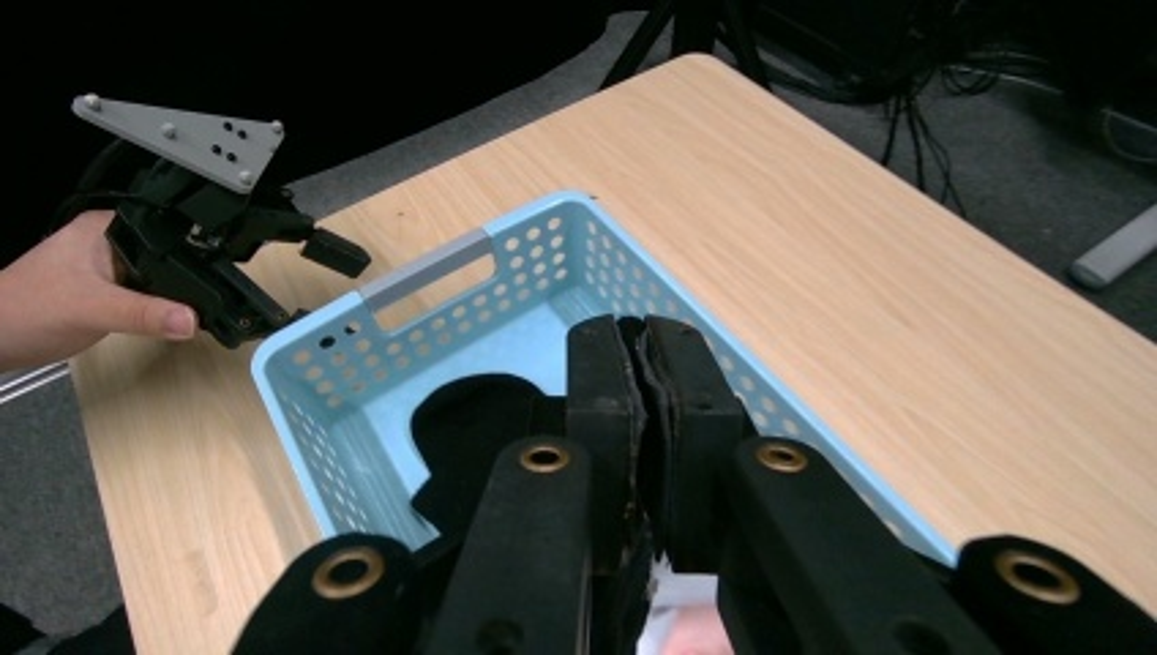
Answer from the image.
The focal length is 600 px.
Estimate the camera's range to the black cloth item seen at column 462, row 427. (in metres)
~0.349 m.
